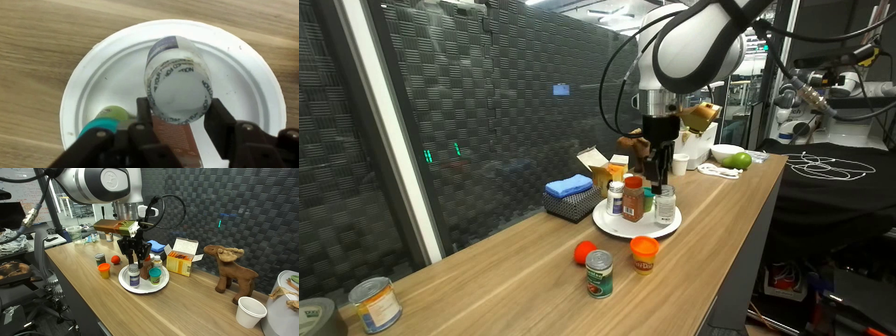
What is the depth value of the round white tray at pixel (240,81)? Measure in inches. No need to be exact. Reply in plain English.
Roughly 10 in from the viewpoint.
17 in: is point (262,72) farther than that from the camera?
no
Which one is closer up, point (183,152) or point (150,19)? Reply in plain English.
Point (183,152), it seems.
